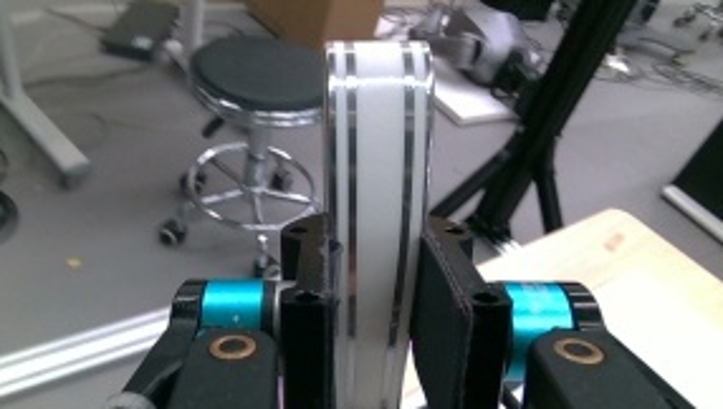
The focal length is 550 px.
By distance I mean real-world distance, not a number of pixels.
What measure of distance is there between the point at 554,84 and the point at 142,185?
1.059 metres

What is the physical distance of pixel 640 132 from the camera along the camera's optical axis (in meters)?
2.488

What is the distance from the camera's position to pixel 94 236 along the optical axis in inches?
49.00

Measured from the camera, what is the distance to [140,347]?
1.057m

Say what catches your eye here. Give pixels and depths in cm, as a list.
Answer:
- white striped strap (377, 188): 8.5 cm

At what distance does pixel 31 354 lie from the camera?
3.225 feet

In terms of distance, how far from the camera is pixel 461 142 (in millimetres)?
2035

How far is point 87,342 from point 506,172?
1.070 meters

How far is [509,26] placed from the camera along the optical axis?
2296 millimetres

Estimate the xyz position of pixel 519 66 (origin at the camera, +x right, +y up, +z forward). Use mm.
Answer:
(609, 534, 2228)

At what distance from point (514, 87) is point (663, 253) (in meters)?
1.694

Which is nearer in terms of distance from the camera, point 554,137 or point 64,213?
point 64,213

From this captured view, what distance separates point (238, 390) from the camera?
0.060m

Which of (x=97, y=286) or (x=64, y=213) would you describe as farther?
(x=64, y=213)

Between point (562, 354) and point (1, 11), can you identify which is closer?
point (562, 354)

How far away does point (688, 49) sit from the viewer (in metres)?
3.541

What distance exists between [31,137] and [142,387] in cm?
156.7

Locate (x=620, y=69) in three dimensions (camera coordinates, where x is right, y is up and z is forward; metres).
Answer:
(1.329, 0.694, 2.982)
